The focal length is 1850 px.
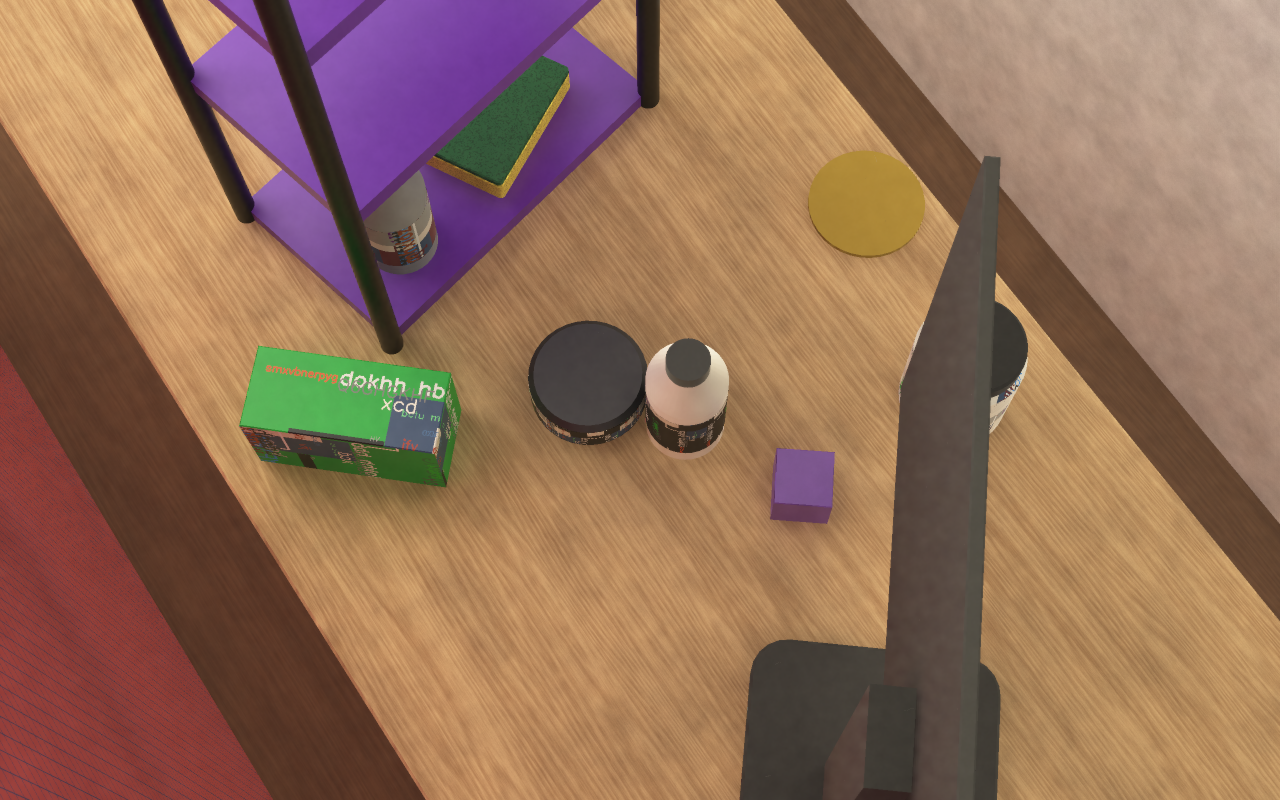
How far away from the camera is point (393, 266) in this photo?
134.2 centimetres

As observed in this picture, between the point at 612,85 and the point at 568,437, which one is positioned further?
the point at 612,85

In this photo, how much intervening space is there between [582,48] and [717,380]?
1.082 feet

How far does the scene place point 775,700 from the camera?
1250mm

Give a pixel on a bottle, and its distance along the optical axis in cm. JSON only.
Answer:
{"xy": [686, 399], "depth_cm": 122.8}

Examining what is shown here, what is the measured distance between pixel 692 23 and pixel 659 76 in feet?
0.262

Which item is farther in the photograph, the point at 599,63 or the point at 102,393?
the point at 102,393

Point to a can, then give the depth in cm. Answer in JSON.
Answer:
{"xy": [588, 382], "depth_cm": 130.3}

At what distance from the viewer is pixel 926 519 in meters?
1.022

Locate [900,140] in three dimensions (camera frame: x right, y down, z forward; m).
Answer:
(0.296, -0.295, 2.099)

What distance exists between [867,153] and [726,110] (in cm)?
11.3

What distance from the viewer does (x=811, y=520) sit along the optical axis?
4.258ft

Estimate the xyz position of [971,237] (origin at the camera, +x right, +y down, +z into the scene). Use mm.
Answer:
(169, -83, 944)

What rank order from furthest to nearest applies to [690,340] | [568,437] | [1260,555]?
1. [1260,555]
2. [568,437]
3. [690,340]

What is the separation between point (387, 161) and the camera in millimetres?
1172

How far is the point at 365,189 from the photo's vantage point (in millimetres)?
1165

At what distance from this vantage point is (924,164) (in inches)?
82.21

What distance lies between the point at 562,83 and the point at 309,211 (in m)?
0.211

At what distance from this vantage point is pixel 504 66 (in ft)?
3.921
